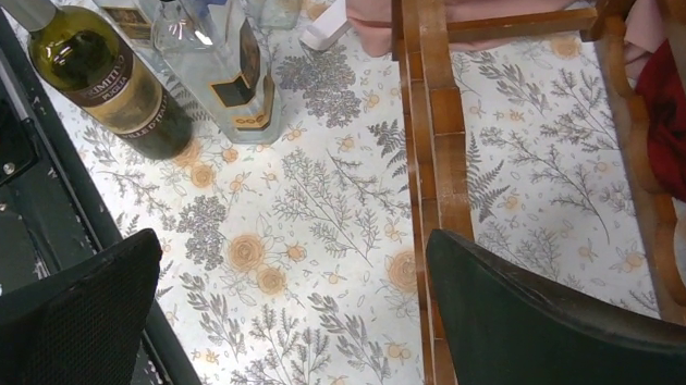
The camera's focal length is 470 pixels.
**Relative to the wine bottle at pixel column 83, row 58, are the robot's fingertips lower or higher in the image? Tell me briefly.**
In the image, the robot's fingertips appear lower than the wine bottle at pixel column 83, row 58.

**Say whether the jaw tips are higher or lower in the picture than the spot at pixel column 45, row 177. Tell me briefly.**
The jaw tips are lower in the picture.

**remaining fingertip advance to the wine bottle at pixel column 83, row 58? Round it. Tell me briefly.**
Roughly 25 centimeters.

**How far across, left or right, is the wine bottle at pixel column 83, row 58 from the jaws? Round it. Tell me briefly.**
Roughly 18 centimeters to the left.

